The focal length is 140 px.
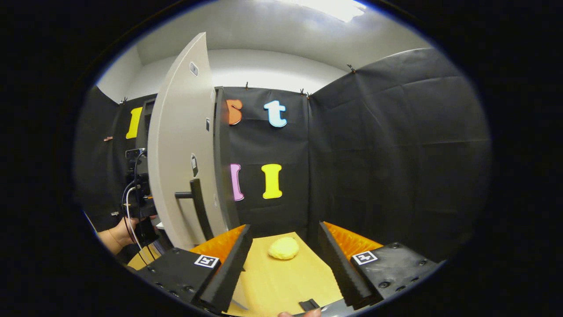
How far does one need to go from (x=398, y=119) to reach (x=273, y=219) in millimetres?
1234

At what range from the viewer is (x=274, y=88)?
1205mm

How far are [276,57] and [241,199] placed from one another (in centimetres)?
189.0

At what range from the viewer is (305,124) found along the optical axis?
1.280m

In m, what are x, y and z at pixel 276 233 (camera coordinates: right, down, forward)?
(-0.052, 0.757, 1.157)

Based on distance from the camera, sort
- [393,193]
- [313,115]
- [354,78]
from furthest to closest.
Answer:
[313,115], [354,78], [393,193]

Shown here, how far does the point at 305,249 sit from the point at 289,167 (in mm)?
759

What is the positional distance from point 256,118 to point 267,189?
2.209 ft

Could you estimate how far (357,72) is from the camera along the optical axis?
632 millimetres

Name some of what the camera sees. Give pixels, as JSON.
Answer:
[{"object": "yellow worktop", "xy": [281, 281]}]

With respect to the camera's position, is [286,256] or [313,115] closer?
[286,256]

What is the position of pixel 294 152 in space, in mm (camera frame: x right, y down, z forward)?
(103, -89, 1228)

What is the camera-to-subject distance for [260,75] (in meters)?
1.180

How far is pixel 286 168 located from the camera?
1202 millimetres

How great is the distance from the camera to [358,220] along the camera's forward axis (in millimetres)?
728

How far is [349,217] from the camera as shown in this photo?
81.3 cm

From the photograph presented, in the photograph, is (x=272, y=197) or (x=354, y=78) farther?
(x=272, y=197)

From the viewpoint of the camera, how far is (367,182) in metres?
0.693
